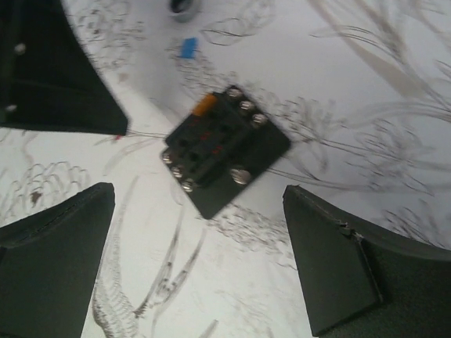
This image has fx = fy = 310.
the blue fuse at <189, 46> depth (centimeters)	27.6
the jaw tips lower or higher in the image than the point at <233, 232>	higher
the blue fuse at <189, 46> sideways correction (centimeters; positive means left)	0.7
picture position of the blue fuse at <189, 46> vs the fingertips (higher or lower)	higher
